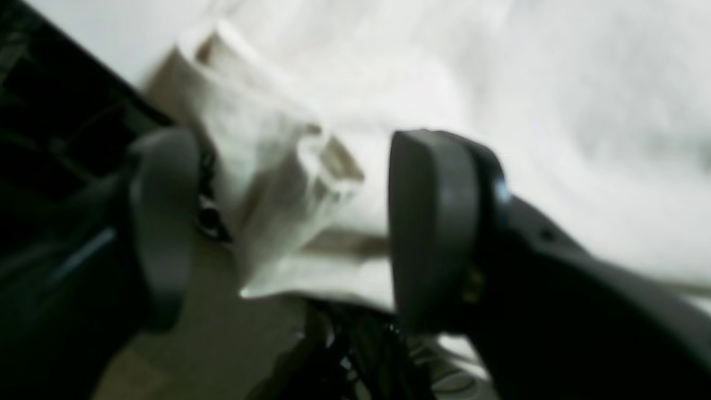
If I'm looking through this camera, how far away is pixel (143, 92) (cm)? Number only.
17.7
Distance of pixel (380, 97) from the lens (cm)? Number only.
18.9
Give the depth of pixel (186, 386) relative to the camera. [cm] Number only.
105.3
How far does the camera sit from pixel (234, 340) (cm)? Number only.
106.2
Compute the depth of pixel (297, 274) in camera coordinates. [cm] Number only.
17.5
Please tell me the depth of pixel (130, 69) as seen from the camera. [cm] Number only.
17.5
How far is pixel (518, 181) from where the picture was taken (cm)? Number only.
20.1
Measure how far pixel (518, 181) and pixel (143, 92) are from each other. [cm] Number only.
15.0
